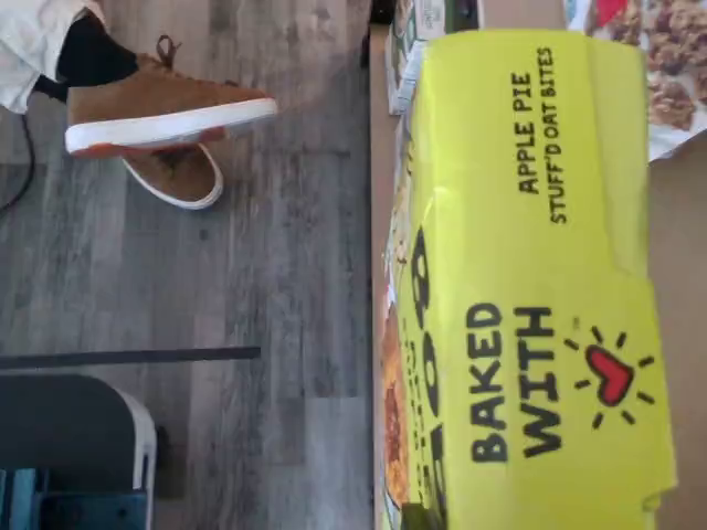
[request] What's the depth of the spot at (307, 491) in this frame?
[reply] 99.1 cm
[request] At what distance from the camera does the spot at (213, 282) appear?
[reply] 107.1 cm
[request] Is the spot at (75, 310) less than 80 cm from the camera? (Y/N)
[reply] N
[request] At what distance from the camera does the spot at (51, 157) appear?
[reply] 111.4 cm
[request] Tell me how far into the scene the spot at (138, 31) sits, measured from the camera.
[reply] 120.0 cm
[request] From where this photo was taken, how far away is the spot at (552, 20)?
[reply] 39.2 cm
